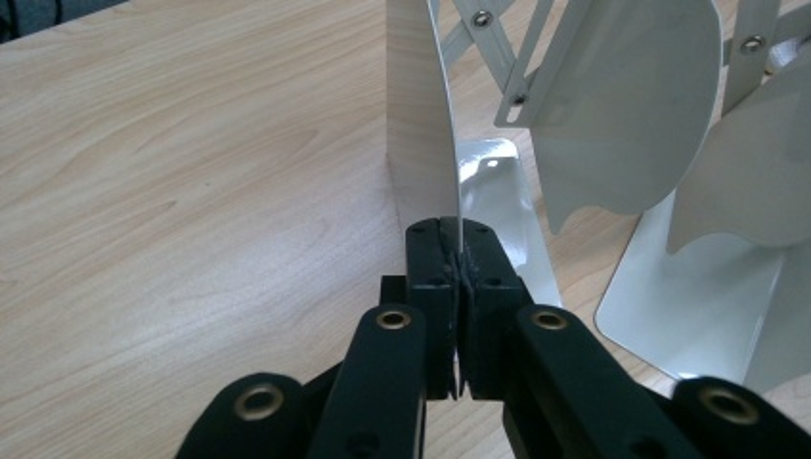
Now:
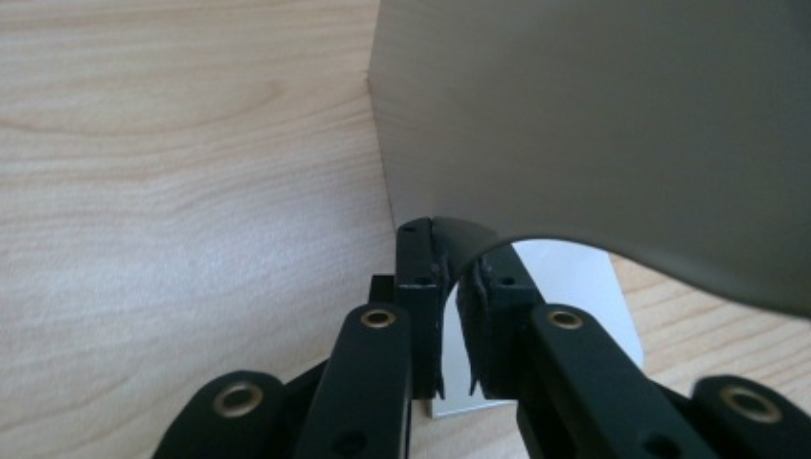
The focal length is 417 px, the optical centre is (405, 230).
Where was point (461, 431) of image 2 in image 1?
[489, 417]
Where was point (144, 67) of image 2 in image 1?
[244, 234]
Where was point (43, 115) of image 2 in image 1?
[202, 285]
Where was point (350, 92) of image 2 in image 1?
[373, 210]
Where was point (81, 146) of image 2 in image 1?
[229, 299]
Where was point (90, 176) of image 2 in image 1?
[240, 316]
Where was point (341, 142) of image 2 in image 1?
[376, 250]
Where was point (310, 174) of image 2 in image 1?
[363, 278]
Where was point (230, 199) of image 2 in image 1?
[321, 309]
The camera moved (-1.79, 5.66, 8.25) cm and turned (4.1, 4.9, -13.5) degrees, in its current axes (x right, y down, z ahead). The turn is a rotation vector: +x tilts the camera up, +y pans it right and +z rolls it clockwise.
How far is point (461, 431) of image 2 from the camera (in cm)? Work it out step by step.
In image 1: (489, 417)
Lens distortion: small
With the camera's turn undone = (489, 417) rotated by (-4.1, -4.9, 13.5) degrees = (405, 463)
Parallax in x = 405 - 461 = -56 px
Pixels from centre = 405 - 405 = 0 px
Depth = (focal length * move right - pixels from centre * move ahead) / parallax = (417 * (-1.79) - 0 * 8.25) / (-56) = (-746.43 - 0) / (-56) = -746.43 / (-56) = 13.3 cm
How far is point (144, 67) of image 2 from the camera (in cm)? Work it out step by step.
In image 1: (244, 234)
Lens distortion: small
With the camera's turn undone = (244, 234) rotated by (-4.1, -4.9, 13.5) degrees = (202, 221)
Parallax in y = 221 - 67 = 154 px
Pixels from centre = 221 - 230 = -9 px
Depth = (focal length * move down - pixels from centre * move ahead) / parallax = (417 * 5.66 - (-9) * 8.25) / 154 = (2360.22 - (-74.25)) / 154 = 2434.47 / 154 = 15.8 cm
